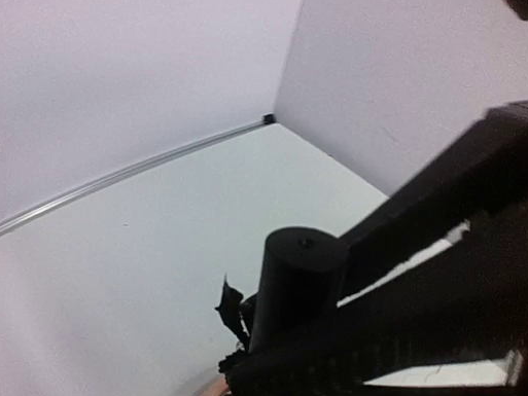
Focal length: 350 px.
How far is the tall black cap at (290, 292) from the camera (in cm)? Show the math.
True span ≈ 1.4 cm
Edge pixels: (259, 286), (337, 301)
Span in the image = √((337 − 259)² + (301 − 286)²) = 79 px
Distance = focal length × true span ÷ span in the image = 350 × 1.4 ÷ 79 = 6.2 cm
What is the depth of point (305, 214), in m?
0.62
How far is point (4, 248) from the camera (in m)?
0.41
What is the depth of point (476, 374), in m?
0.43
